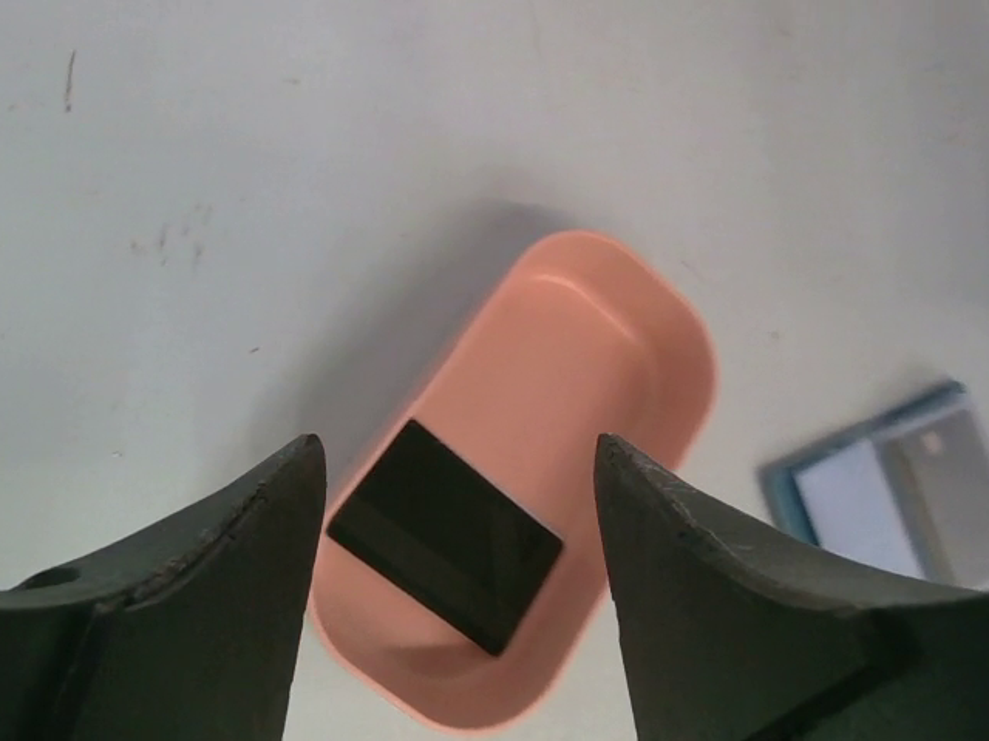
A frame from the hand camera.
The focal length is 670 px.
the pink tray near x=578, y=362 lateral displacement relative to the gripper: right: 5.3 centimetres
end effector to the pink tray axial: 11.2 centimetres
